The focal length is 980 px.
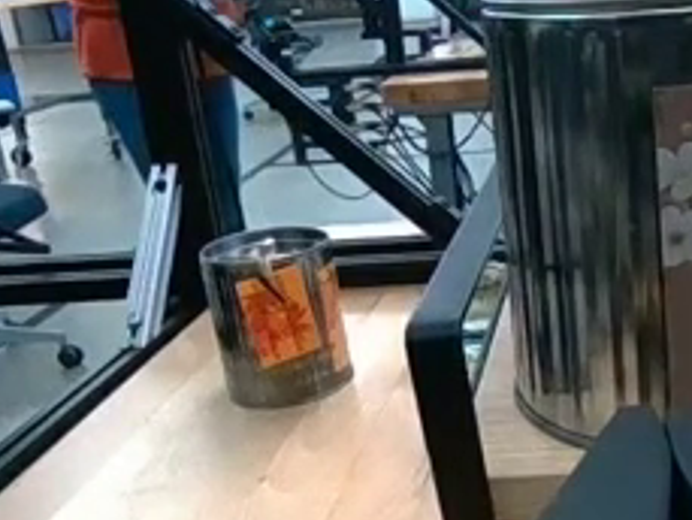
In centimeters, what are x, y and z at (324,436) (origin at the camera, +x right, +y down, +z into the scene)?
(-0.9, 9.7, 55.3)

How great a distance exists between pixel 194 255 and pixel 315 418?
0.814ft

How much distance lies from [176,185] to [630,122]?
0.635m

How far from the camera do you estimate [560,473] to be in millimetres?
189

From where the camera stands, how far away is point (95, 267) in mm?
881

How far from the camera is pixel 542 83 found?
6.93 inches

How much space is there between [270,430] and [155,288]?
22.6 cm

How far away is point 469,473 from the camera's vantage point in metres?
0.190

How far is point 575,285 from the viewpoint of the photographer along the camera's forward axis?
186 mm

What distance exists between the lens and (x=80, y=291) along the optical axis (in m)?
0.861

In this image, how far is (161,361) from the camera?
0.709 m

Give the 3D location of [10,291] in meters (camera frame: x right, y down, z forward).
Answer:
(-0.264, 0.027, 0.883)

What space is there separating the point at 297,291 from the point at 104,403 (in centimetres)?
15.9

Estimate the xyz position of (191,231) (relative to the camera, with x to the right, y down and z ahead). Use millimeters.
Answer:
(-110, -21, 787)

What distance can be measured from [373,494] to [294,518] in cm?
3.8

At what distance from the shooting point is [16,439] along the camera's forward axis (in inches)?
24.16

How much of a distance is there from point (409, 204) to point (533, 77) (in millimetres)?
589

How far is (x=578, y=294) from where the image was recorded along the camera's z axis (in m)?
0.187
